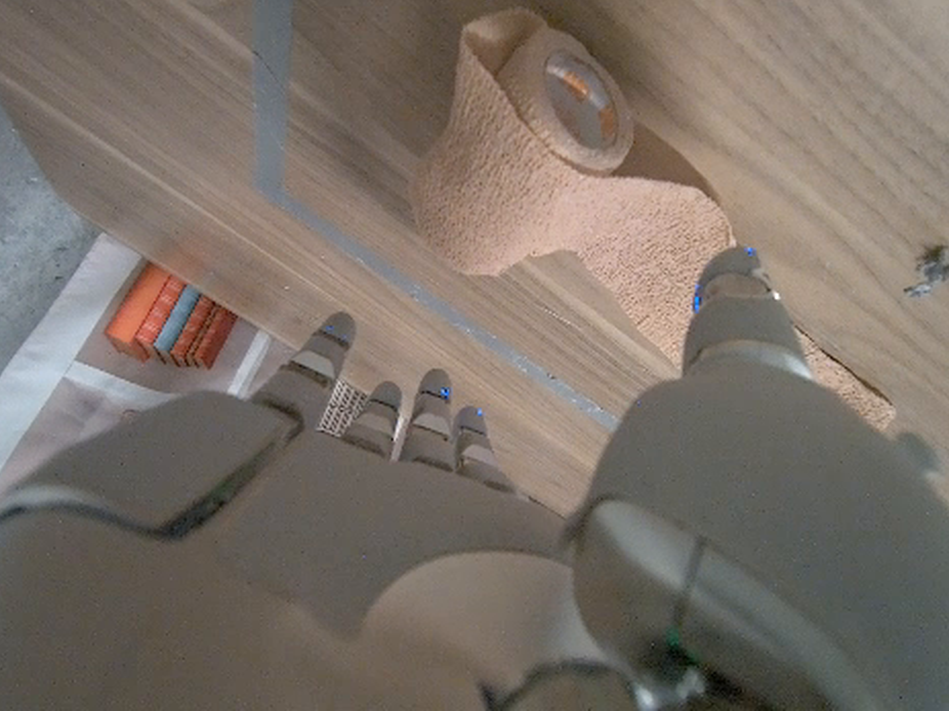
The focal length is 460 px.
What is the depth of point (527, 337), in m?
0.309
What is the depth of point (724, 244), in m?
0.185
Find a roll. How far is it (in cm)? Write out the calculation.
Pixel: (611, 142)
Endpoints: (518, 47), (622, 158)
Span in pixels = sqrt((622 - 518)**2 + (158 - 47)**2) = 152 px
Real span ~ 4.5 cm
Depth = focal length * real span / span in pixels = 460 * 4.5 / 152 = 13.6 cm
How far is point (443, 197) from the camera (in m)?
0.166
